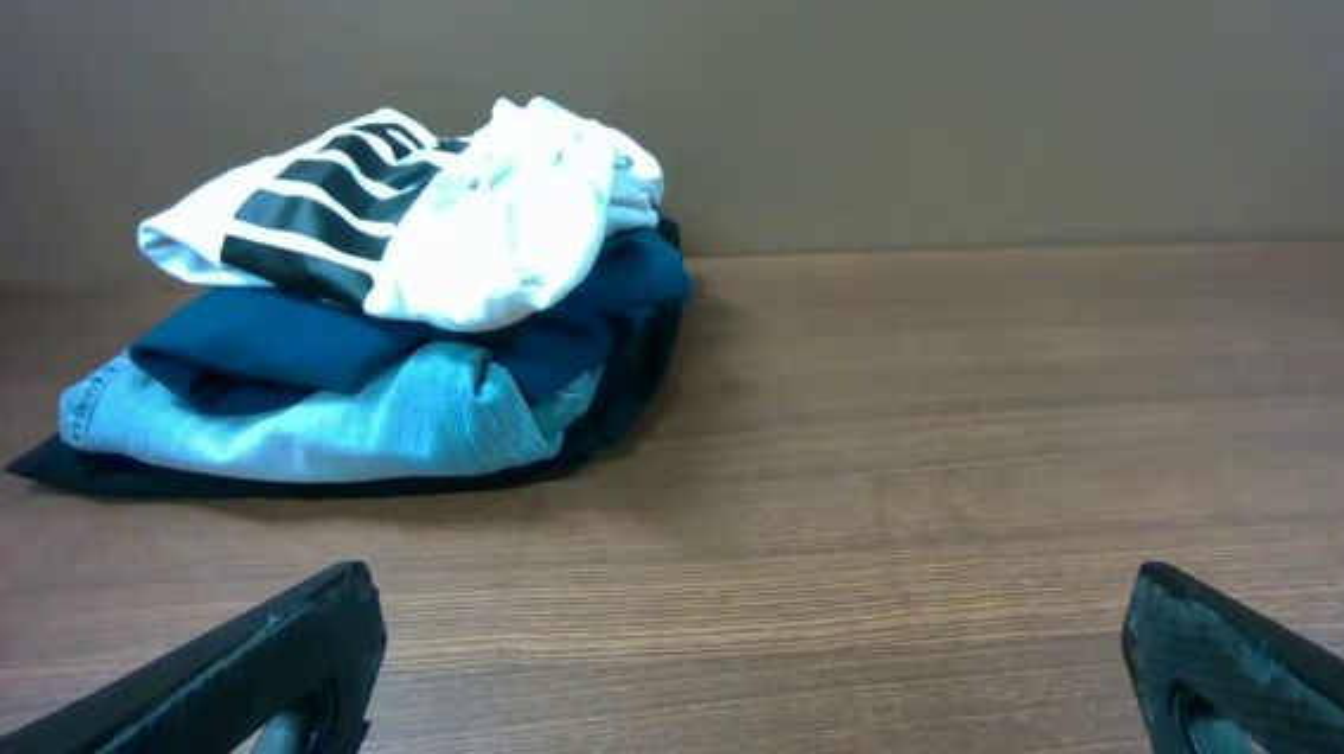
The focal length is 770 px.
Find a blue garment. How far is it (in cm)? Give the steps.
Position in the image: (254, 347)
Endpoints: (155, 377), (639, 310)
Apparent size = sqrt((639 - 155)**2 + (377 - 310)**2) = 489 px
Real size ~ 22.7 cm
Depth = focal length * real size / apparent size = 770 * 22.7 / 489 = 35.7 cm
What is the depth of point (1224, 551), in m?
0.342
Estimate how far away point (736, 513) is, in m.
0.365
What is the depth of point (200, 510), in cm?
36.4
